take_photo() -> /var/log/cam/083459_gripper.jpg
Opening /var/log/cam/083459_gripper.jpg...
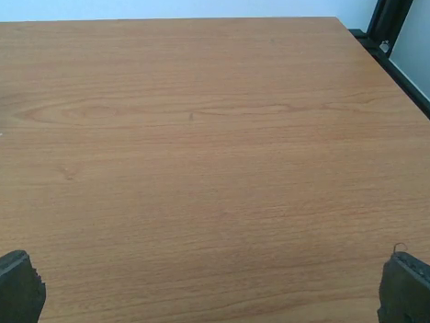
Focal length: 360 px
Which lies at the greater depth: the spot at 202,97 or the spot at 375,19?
the spot at 375,19
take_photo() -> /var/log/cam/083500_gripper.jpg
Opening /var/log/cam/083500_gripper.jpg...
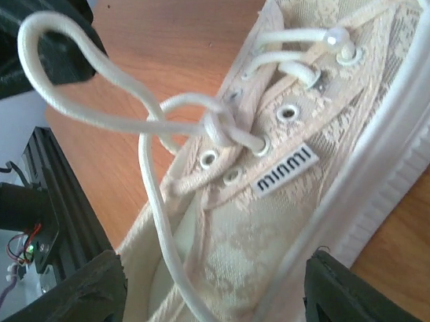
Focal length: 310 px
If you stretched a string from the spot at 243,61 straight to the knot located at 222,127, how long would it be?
2.0 inches
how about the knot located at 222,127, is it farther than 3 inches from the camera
yes
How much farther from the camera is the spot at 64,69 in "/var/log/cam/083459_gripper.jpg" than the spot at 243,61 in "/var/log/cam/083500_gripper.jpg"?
7.7 inches
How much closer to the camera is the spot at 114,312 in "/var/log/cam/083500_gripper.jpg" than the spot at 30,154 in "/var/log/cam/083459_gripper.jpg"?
6.9 inches
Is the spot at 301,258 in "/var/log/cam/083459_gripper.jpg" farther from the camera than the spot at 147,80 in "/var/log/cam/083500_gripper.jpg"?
no
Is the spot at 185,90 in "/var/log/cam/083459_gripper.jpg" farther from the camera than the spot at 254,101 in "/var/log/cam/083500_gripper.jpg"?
yes
